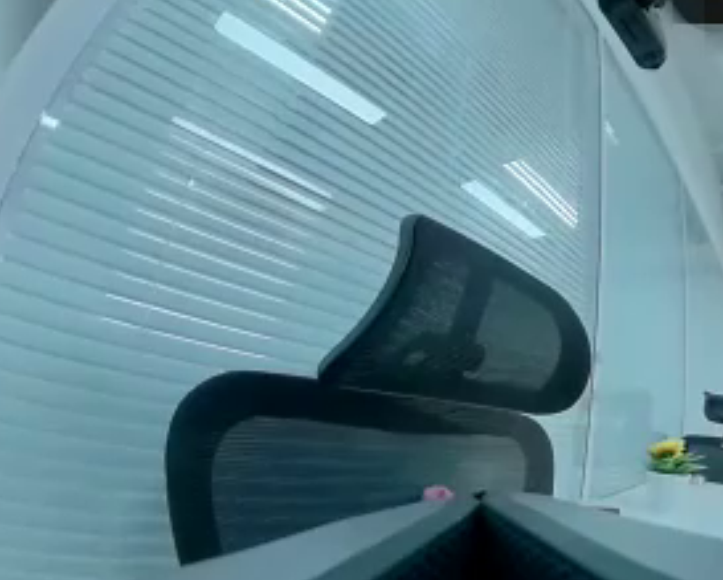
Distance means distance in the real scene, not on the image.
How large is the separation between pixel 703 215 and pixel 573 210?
2.027 meters

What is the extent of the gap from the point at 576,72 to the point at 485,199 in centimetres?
68.6

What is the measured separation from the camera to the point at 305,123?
19.70 inches

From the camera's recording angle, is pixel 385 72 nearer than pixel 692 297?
Yes

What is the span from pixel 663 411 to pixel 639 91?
1335 millimetres

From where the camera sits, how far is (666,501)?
700 millimetres

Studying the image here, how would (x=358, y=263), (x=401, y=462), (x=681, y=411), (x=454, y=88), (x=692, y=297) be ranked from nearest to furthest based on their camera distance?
(x=401, y=462), (x=358, y=263), (x=454, y=88), (x=681, y=411), (x=692, y=297)

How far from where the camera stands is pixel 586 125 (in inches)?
38.23

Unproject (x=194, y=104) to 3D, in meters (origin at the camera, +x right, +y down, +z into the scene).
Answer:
(-0.189, -0.199, 0.419)

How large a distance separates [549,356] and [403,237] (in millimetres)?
261

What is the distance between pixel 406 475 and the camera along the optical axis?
435 millimetres

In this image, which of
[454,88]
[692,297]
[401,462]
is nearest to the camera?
[401,462]

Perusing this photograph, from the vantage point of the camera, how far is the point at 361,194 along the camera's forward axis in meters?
0.541

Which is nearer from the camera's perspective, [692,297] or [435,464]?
[435,464]

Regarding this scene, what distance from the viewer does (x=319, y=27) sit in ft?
1.698

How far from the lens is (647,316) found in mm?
1127

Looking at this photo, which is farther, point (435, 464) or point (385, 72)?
point (385, 72)

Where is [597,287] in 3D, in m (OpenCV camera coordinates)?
(0.595, -0.005, 0.898)

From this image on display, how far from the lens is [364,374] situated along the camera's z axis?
12.70 inches

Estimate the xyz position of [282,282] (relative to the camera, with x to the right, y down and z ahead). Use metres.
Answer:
(-0.091, -0.009, 0.468)

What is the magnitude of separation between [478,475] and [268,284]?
365 millimetres

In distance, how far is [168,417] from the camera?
1.252 feet

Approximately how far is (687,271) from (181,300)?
7.003ft
